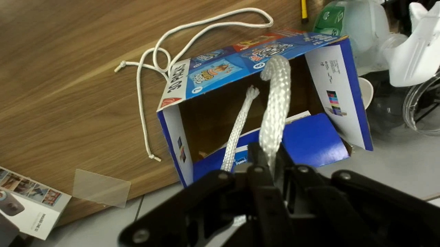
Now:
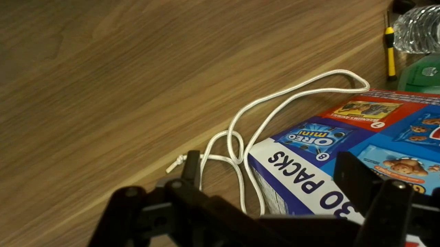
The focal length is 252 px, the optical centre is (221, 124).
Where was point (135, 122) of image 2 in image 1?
[92, 32]
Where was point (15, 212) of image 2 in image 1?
[24, 81]
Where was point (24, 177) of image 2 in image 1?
[26, 59]
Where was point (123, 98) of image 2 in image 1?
[83, 13]
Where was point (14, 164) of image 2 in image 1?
[20, 49]
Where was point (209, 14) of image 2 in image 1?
out of view
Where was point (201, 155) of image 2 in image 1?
[137, 63]
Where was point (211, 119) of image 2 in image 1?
[146, 37]
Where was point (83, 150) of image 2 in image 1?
[60, 46]
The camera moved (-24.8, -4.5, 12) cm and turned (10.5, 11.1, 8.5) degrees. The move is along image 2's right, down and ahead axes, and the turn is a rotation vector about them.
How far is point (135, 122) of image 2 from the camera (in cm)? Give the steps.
Same point in image 1: (92, 32)
Lens distortion: small
Without the rotation = (92, 32) rotated by (-10.5, -11.1, -8.5) degrees = (20, 98)
Parallax in x = 20 - 135 = -115 px
Pixels from centre = 20 - 221 = -201 px
Depth = (focal length · move right - pixels from centre · move ahead) / parallax = (252 · (-24.8) - (-201) · 12) / (-115) = (-6249.6 - (-2412)) / (-115) = -3837.6 / (-115) = 33.4 cm
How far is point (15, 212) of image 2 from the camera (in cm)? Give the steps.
Same point in image 1: (24, 81)
Lens distortion: small
Without the rotation = (24, 81) rotated by (-10.5, -11.1, -8.5) degrees = (-70, 163)
Parallax in x = -70 - 15 = -85 px
Pixels from centre = -70 - 221 = -291 px
Depth = (focal length · move right - pixels from centre · move ahead) / parallax = (252 · (-24.8) - (-291) · 12) / (-85) = (-6249.6 - (-3492)) / (-85) = -2757.6 / (-85) = 32.4 cm
